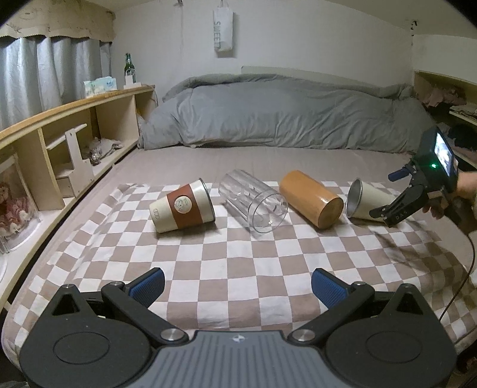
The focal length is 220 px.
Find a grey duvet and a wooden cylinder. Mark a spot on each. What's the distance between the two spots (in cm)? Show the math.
Grey duvet: pixel (221, 109), depth ~ 98.3 cm
Wooden cylinder: pixel (315, 202), depth ~ 37.1 cm
Difference across the image ~ 53.8 cm
Depth difference = 98.3 - 37.1 = 61.2 cm
Total distance = sqrt(difference across the image**2 + depth difference**2) = sqrt(53.8**2 + 61.2**2) = 81.5 cm
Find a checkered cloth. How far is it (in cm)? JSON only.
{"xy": [231, 278], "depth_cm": 30.6}
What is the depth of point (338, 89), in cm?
112.3
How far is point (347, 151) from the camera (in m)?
1.00
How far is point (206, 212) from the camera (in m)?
0.37
